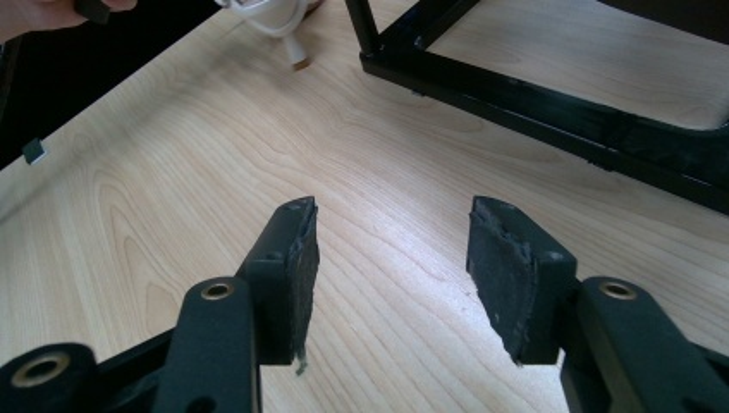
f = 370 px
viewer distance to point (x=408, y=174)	232mm.
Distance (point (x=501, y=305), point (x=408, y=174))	150mm.
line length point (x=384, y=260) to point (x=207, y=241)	129mm.
